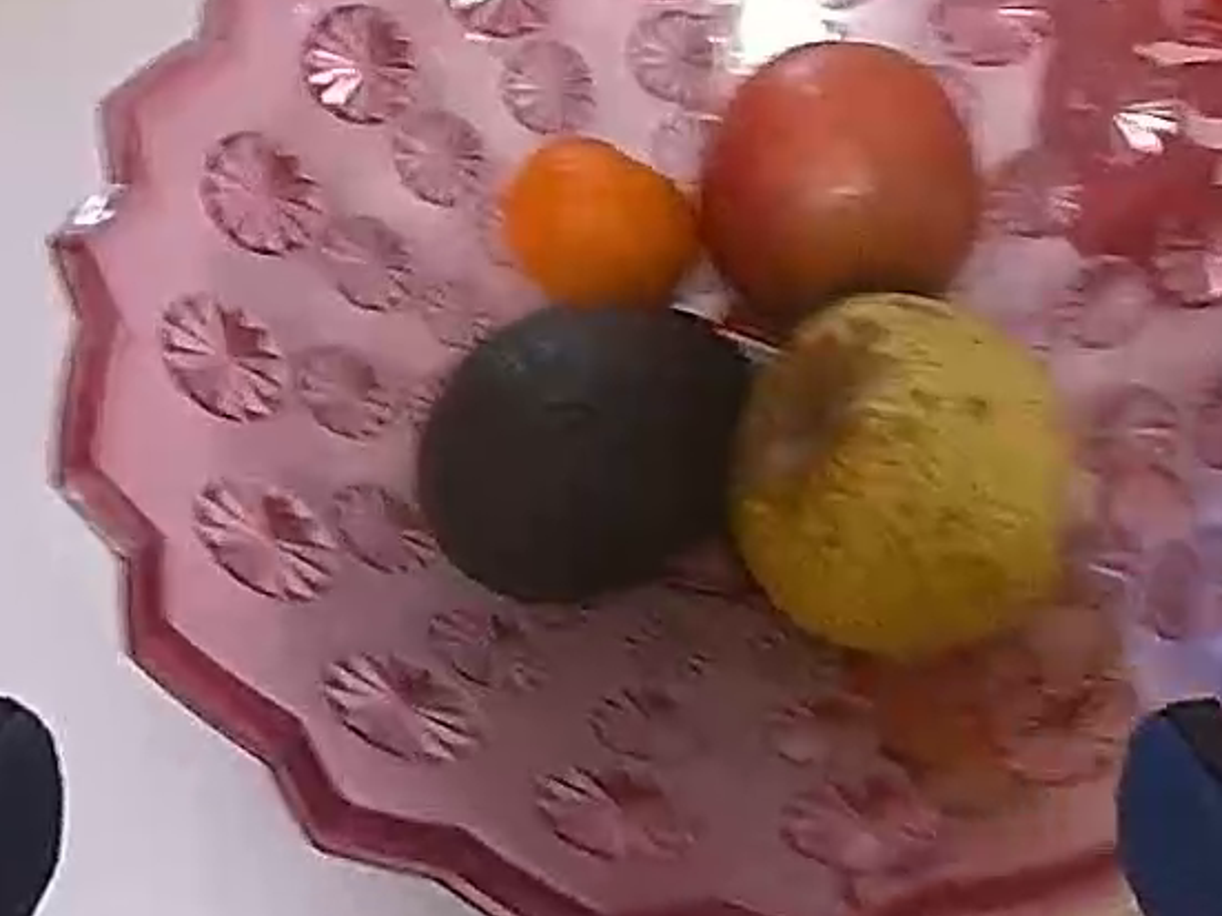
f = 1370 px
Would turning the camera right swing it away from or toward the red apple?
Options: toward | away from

toward

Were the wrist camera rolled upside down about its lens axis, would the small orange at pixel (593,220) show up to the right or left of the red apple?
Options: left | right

right

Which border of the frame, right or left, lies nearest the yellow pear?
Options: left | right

right

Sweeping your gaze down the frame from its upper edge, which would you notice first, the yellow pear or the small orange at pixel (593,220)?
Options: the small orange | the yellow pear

the small orange

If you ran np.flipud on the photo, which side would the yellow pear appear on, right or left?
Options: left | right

right

